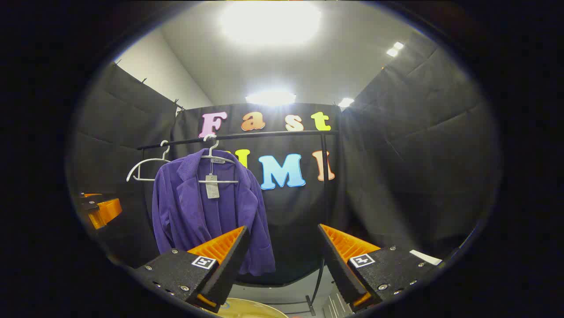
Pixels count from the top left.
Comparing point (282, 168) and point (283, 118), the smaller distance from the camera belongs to point (282, 168).
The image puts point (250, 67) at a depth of 191.1 centimeters.
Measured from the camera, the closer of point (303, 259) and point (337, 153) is point (303, 259).
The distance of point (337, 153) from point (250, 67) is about 224.2 centimeters.
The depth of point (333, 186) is 107.2 centimeters.
